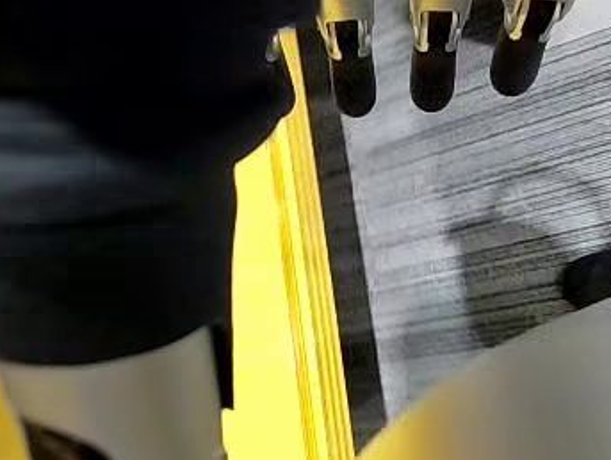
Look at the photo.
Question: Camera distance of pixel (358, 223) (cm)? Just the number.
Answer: 66.4

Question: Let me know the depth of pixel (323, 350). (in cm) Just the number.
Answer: 48.5

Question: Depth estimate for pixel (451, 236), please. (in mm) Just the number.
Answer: 593

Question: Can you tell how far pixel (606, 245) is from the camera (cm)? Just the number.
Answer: 49.5

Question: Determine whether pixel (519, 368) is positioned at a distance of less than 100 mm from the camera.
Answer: yes

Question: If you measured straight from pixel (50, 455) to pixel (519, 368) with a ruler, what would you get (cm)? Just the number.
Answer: 5.9

